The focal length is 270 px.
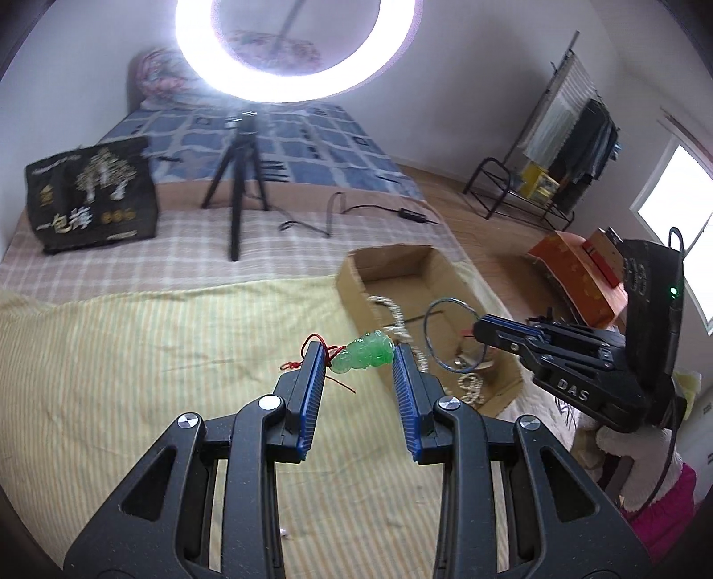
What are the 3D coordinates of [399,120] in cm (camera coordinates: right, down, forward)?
(27.5, -104.5, 154.9)

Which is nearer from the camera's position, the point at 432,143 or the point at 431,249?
the point at 431,249

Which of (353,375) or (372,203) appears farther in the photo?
(372,203)

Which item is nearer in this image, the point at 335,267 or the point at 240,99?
the point at 240,99

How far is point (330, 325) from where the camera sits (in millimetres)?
337

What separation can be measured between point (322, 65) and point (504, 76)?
6.536ft

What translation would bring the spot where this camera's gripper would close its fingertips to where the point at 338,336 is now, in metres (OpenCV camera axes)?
(-0.023, 0.033, 0.199)

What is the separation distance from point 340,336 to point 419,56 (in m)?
1.699

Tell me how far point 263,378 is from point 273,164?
52.3 centimetres

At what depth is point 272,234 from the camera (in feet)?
1.353

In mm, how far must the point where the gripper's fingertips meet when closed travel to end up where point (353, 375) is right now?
185

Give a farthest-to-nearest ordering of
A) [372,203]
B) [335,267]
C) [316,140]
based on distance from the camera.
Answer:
[316,140], [372,203], [335,267]

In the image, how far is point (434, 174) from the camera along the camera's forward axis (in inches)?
76.95

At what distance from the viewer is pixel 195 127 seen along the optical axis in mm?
629

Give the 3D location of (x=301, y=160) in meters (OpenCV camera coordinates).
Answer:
(-0.149, -0.320, 0.666)

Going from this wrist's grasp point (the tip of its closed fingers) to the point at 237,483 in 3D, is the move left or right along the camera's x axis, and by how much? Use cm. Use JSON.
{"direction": "left", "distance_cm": 2.6}

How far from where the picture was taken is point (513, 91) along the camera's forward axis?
1461mm

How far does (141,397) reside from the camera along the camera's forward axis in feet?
0.628

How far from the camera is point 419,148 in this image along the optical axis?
1.762 metres

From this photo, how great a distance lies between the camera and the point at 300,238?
428 mm

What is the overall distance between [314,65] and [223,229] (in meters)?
0.272

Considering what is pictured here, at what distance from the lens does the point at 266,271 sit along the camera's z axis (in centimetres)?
35.8

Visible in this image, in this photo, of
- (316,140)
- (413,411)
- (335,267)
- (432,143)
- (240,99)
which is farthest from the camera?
(432,143)

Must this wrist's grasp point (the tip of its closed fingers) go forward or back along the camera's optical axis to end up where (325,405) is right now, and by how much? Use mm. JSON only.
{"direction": "forward", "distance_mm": 136}

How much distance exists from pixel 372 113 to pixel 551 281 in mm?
1531

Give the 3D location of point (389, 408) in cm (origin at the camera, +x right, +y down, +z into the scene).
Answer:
(3.6, 14.5, 28.7)

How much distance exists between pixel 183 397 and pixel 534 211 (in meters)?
3.165
